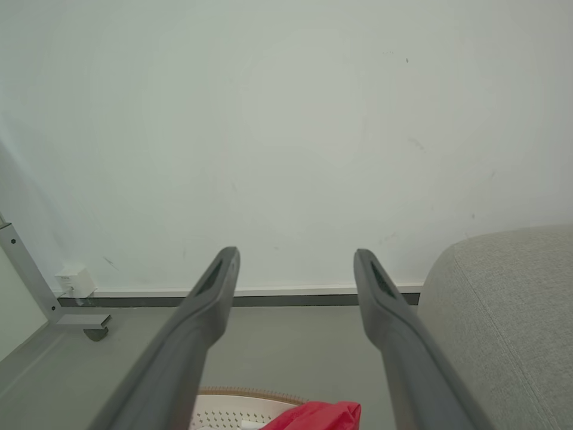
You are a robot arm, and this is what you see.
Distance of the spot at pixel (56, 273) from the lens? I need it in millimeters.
978

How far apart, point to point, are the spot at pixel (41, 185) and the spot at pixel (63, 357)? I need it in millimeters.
495

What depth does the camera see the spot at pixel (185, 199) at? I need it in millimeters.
776

